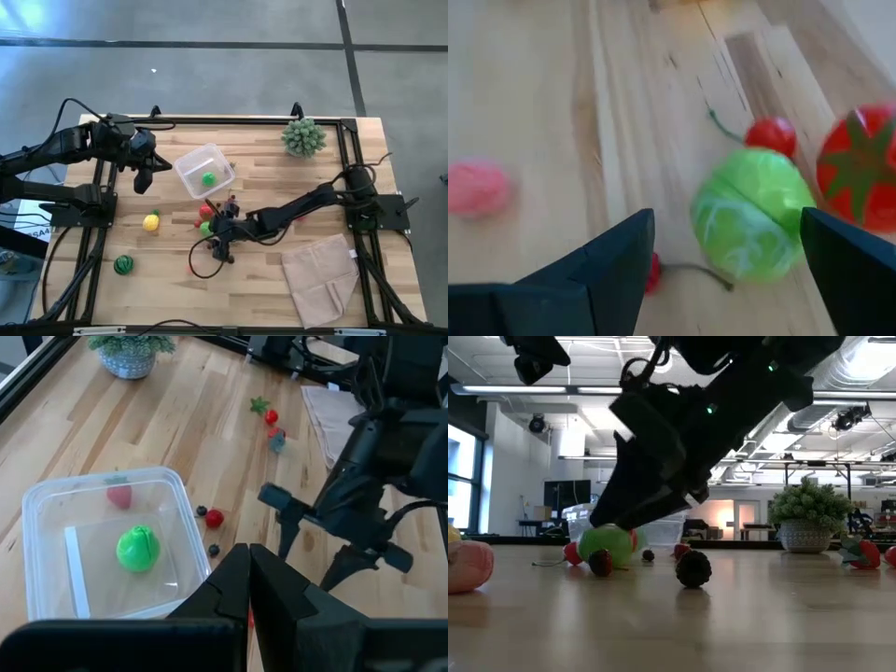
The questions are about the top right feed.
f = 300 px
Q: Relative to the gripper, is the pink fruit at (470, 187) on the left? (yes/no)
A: yes
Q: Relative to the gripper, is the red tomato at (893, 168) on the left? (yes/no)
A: no
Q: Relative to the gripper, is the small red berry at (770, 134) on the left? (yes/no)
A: no
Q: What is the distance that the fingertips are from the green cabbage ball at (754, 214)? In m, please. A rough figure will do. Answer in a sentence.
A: The green cabbage ball at (754, 214) is located 0.01m from the end effector's fingertips.
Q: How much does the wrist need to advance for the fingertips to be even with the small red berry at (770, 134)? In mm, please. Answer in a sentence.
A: Counting only the direction the gripper points, the small red berry at (770, 134) is ahead of the jaw tips by 45mm.
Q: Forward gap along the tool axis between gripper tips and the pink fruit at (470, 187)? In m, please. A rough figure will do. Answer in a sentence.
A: Only counting the approach direction, the pink fruit at (470, 187) is forward of the fingertip plane by 0.03m.
